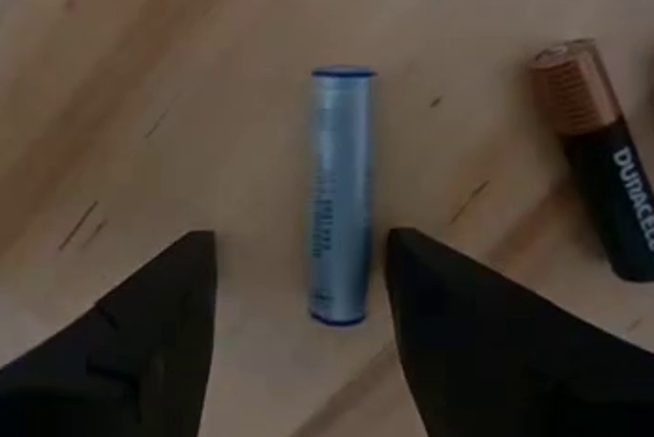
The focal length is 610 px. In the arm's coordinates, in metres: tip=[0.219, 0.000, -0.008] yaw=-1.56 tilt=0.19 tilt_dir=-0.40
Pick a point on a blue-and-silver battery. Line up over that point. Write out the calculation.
Blue-and-silver battery: at (343, 192)
Going straight down, the gripper lands at: (296, 257)
Error right in the image ≈ 0.007 m
Error up in the image ≈ 0.013 m
Image right, in the arm's axes = (cos(yaw), sin(yaw)) = (cos(-1.56), sin(-1.56)) = (0.011, -1.000)
Image up, in the arm's axes = (-sin(yaw), cos(yaw)) = (1.000, 0.011)
Move = error right × image right + error up × image up = 0.007 × (0.011, -1.000) + 0.013 × (1.000, 0.011) = (0.013, -0.007) m
New position = tip + move = (0.219, 0.000) + (0.013, -0.007) = (0.232, -0.007) m
Distance to move = √(0.013² + (-0.007)²) = 0.015 m
Already lined up (within 0.02 m)? 0.015 < 0.02, so yes
